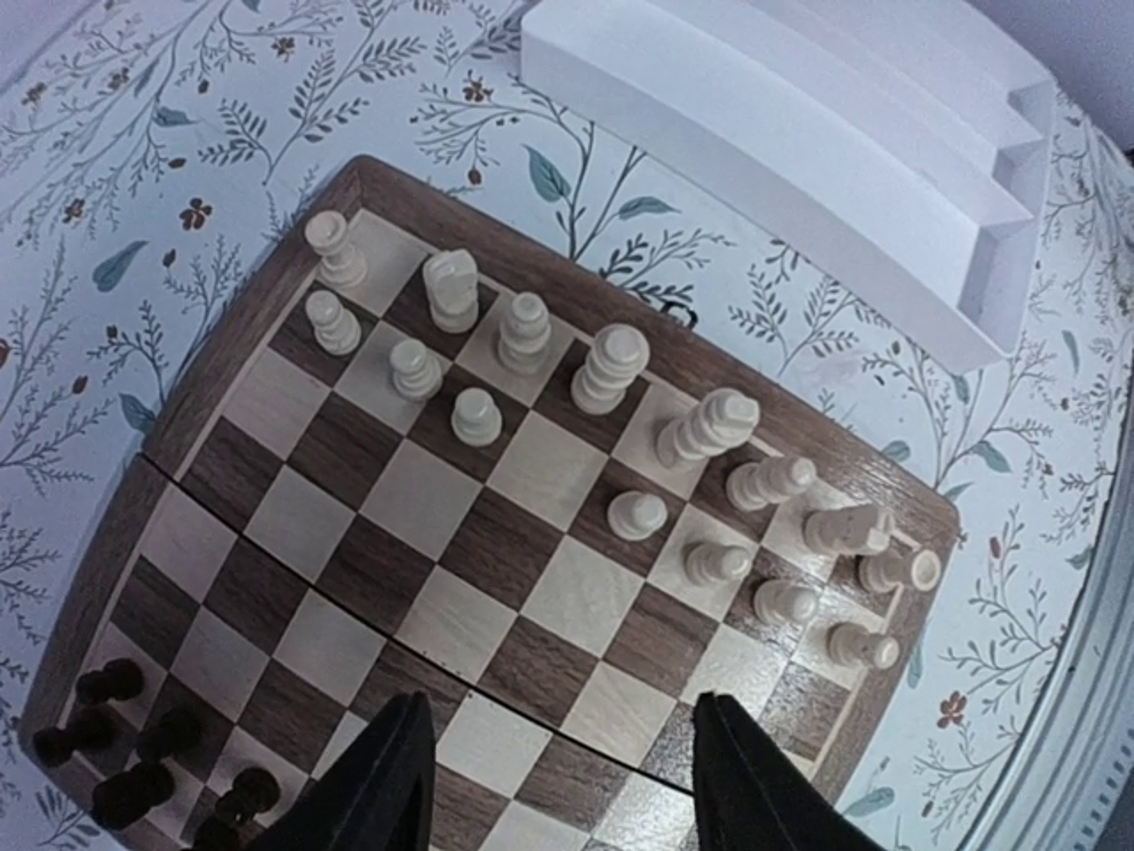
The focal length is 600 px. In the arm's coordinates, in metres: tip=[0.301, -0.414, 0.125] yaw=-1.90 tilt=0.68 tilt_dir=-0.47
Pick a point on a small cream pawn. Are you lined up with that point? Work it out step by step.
Small cream pawn: pixel (337, 327)
Where the gripper would land if lowered straight down: (531, 646)
Offset right in the image ≈ -0.063 m
Offset up in the image ≈ 0.099 m
Image right, in the arm's axes = (cos(yaw), sin(yaw)) = (cos(-1.90), sin(-1.90)) = (-0.323, -0.946)
Image up, in the arm's axes = (-sin(yaw), cos(yaw)) = (0.946, -0.323)
Move = offset right × image right + offset up × image up = -0.063 × (-0.323, -0.946) + 0.099 × (0.946, -0.323) = (0.114, 0.028) m
New position = tip + move = (0.301, -0.414) + (0.114, 0.028) = (0.415, -0.386) m
Length of the move = √(0.114² + 0.028²) = 0.117 m
Lined up (within 0.02 m)? 0.117 ≥ 0.02, so no
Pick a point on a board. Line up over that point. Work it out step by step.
Board: pixel (305, 557)
Where the gripper would land if lowered straight down: (531, 646)
Offset right in the image ≈ -0.074 m
Offset up in the image ≈ 0.027 m
Image right, in the arm's axes = (cos(yaw), sin(yaw)) = (cos(-1.90), sin(-1.90)) = (-0.323, -0.946)
Image up, in the arm's axes = (-sin(yaw), cos(yaw)) = (0.946, -0.323)
Move = offset right × image right + offset up × image up = -0.074 × (-0.323, -0.946) + 0.027 × (0.946, -0.323) = (0.049, 0.061) m
New position = tip + move = (0.301, -0.414) + (0.049, 0.061) = (0.350, -0.353) m
Length of the move = √(0.049² + 0.061²) = 0.078 m
Lined up before moving (within 0.02 m)? 0.078 ≥ 0.02, so no
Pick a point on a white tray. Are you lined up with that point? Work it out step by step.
White tray: pixel (876, 132)
Where the gripper would land if lowered straight down: (531, 646)
Offset right in the image ≈ 0.182 m
Offset up in the image ≈ 0.239 m
Image right, in the arm's axes = (cos(yaw), sin(yaw)) = (cos(-1.90), sin(-1.90)) = (-0.323, -0.946)
Image up, in the arm's axes = (-sin(yaw), cos(yaw)) = (0.946, -0.323)
Move = offset right × image right + offset up × image up = 0.182 × (-0.323, -0.946) + 0.239 × (0.946, -0.323) = (0.167, -0.249) m
New position = tip + move = (0.301, -0.414) + (0.167, -0.249) = (0.468, -0.663) m
Length of the move = √(0.167² + (-0.249)²) = 0.300 m
Lined up (within 0.02 m)? 0.300 ≥ 0.02, so no
